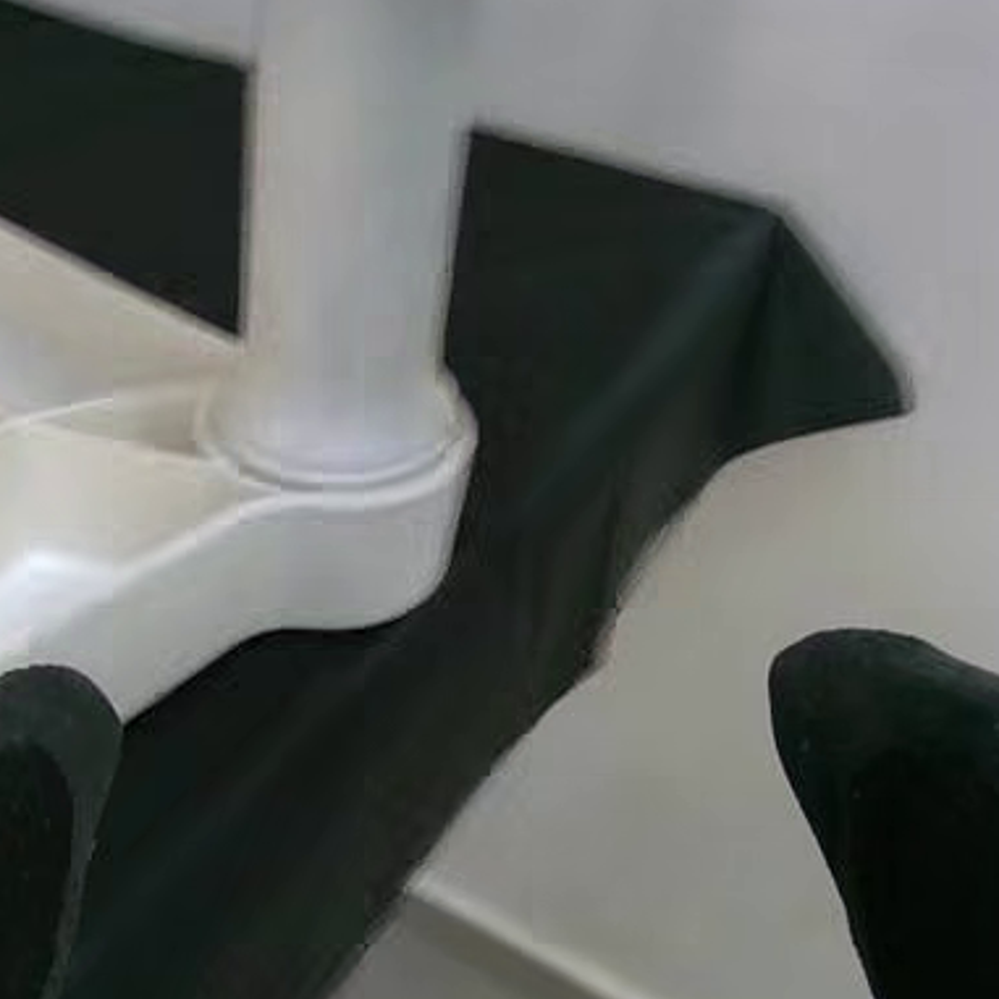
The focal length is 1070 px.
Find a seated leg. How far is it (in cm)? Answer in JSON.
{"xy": [350, 197], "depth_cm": 19.3}
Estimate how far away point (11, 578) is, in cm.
22.3
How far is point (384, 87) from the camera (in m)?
0.182
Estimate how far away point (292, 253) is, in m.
0.200
